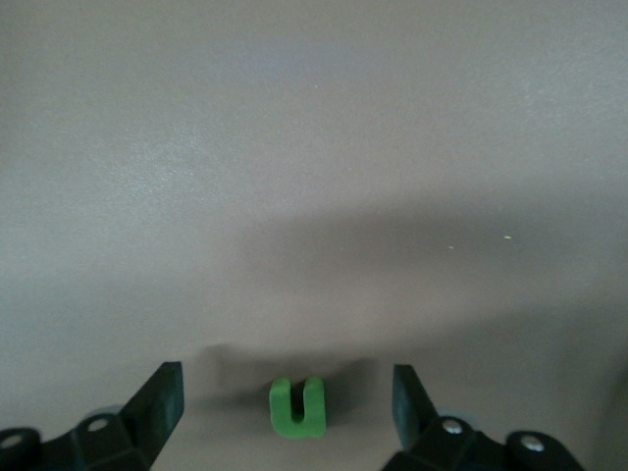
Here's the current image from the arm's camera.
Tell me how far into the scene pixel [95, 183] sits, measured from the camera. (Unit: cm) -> 16.5 cm
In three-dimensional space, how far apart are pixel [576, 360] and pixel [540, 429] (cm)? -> 3.4 cm
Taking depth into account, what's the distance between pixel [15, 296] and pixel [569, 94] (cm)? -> 25.4 cm
